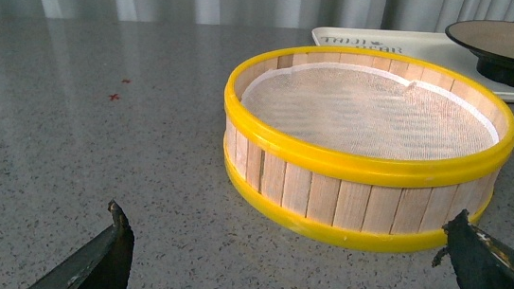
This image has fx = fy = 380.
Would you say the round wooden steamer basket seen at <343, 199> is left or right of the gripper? right
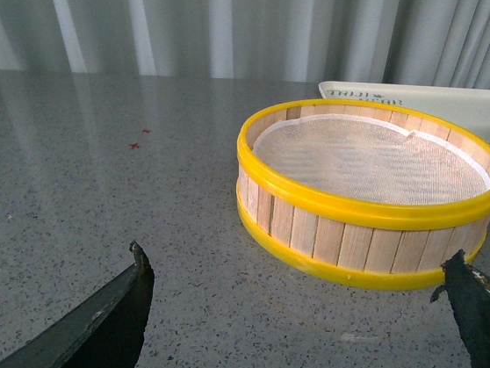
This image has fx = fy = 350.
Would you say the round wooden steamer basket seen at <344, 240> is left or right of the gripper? right
